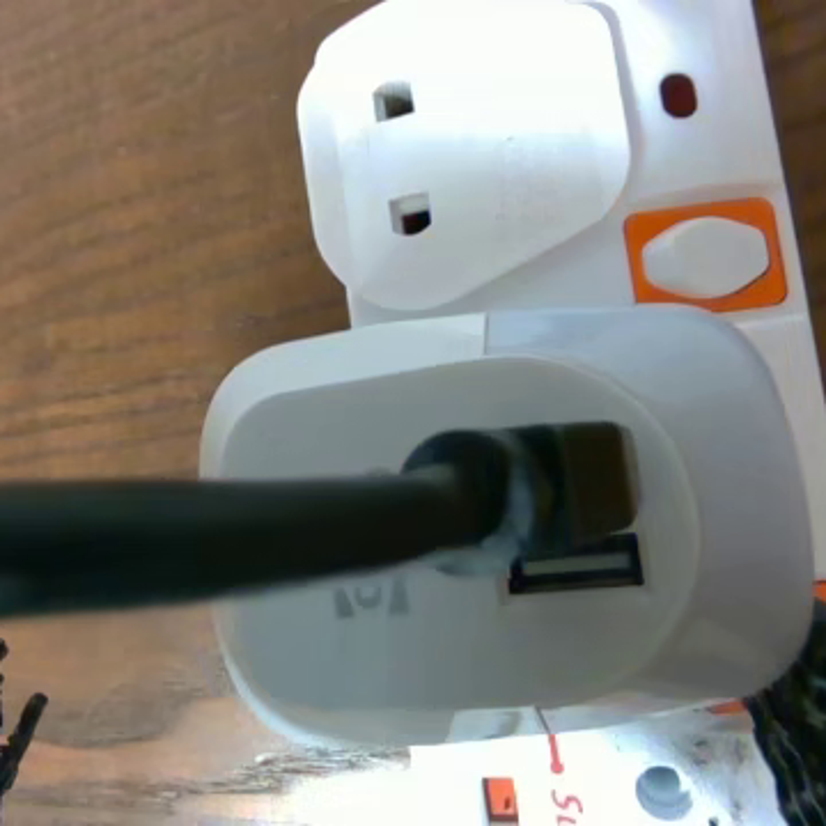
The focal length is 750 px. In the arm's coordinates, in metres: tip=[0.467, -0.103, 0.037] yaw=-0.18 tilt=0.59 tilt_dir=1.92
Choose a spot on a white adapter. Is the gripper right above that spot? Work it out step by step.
White adapter: pixel (398, 655)
Spot straight below the gripper: (335, 682)
Gap right in the picture ≈ 0.011 m
Gap up in the picture ≈ 0.007 m
Picture right, in the arm's axes = (cos(yaw), sin(yaw)) = (cos(-0.18), sin(-0.18)) = (0.984, -0.179)
Picture up, in the arm's axes = (-sin(yaw), cos(yaw)) = (0.179, 0.984)
Move = gap right · picture right + gap up · picture up = 0.011 · (0.984, -0.179) + 0.007 · (0.179, 0.984) = (0.012, 0.005) m
Goal = tip + move = (0.467, -0.103) + (0.012, 0.005) = (0.479, -0.098) m
Distance to move = √(0.012² + 0.005²) = 0.013 m
Lined up (within 0.02 m)? 0.013 < 0.02, so yes
